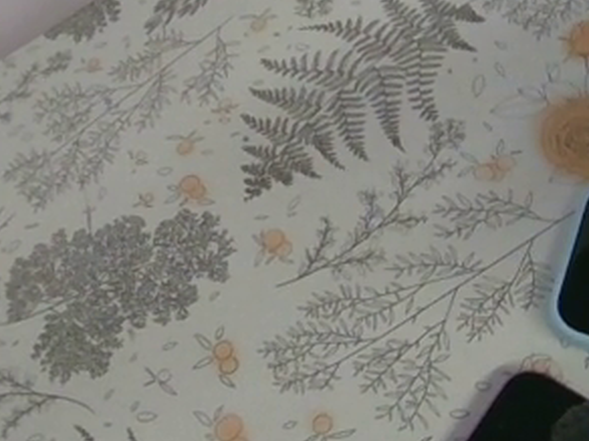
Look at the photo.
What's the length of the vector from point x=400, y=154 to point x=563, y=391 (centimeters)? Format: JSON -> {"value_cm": 13}
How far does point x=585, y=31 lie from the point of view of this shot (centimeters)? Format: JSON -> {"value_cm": 46}
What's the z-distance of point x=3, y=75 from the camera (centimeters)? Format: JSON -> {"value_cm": 55}
